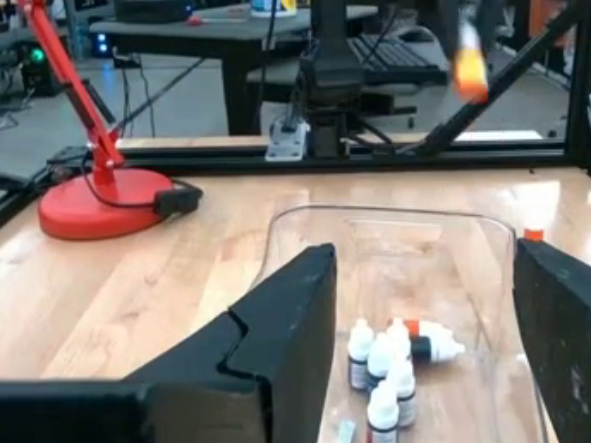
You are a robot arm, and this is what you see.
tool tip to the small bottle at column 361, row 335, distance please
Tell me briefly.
312 millimetres, roughly.
